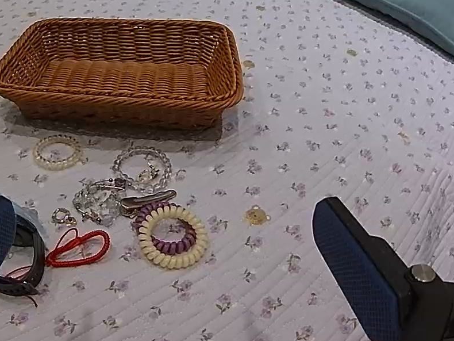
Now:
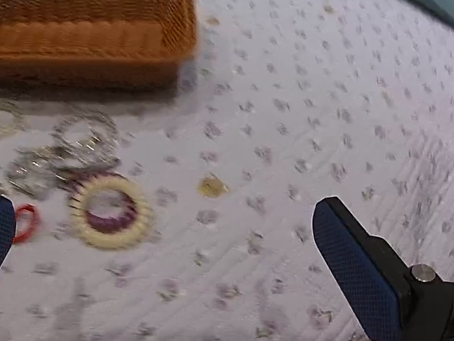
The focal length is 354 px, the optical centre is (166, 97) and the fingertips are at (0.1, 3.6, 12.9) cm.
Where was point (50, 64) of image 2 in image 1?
[108, 103]
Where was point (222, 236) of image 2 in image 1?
[267, 257]
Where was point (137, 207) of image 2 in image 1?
[196, 233]
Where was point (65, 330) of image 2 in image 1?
[136, 338]
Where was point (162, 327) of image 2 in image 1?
[218, 333]
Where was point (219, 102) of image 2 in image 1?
[258, 142]
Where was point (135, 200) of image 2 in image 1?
[194, 227]
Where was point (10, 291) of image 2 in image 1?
[85, 305]
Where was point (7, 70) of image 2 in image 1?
[66, 107]
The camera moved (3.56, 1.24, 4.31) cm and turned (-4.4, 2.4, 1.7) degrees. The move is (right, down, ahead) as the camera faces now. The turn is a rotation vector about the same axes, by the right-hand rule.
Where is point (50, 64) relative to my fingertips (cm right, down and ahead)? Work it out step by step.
In image 1: (108, 103)
Lens distortion: too large to triangulate
Depth ≈ 30.5 cm
Right of the camera ≈ -10.4 cm
Down from the camera ≈ -3.0 cm
Offset = (right, down, depth) − fingertips = (-10.4, -3.0, 30.5) − (0.1, 3.6, 12.9) = (-10.5, -6.6, 17.6) cm
Would the fingertips close on that exact spot? no
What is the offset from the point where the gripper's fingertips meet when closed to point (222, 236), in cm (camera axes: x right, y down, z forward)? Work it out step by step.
In image 1: (267, 257)
Lens distortion: too large to triangulate
Depth ≈ 23.1 cm
Right of the camera ≈ 3.9 cm
Down from the camera ≈ 9.6 cm
Offset = (right, down, depth) − fingertips = (3.9, 9.6, 23.1) − (0.1, 3.6, 12.9) = (3.8, 6.0, 10.2) cm
Would the fingertips close on that exact spot? no
